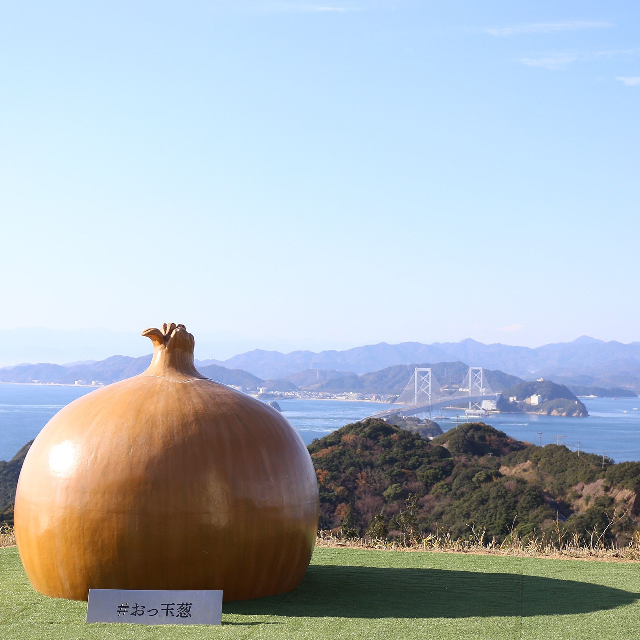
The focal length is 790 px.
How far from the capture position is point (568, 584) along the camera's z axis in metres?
11.4

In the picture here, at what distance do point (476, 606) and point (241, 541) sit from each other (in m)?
3.10

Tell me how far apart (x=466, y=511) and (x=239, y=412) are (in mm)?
25846

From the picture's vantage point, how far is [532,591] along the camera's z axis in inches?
425

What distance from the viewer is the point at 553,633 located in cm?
855

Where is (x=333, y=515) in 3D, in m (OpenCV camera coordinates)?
(0.59, 8.76, 35.34)

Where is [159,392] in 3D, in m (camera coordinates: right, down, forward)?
(-1.97, 0.89, 9.75)

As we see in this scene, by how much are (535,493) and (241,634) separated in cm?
2869

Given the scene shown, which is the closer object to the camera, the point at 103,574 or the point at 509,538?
the point at 103,574

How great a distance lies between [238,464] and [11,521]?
15.3 m

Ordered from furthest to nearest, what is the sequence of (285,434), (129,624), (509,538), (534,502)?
(534,502) → (509,538) → (285,434) → (129,624)

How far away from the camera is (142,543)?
8.78 meters

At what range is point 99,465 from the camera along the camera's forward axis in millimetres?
9003

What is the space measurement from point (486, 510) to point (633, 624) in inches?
985

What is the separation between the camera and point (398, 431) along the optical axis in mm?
45991

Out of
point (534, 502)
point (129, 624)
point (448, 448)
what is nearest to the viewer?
point (129, 624)

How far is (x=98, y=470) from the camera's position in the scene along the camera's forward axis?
29.5 ft

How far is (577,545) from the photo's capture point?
15.3 m

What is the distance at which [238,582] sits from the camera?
9.27 m

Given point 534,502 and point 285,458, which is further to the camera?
point 534,502

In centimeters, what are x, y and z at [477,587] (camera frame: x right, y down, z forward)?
(219, 373, 1099)

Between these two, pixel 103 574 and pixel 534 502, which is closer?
pixel 103 574

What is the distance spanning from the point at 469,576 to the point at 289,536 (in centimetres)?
367
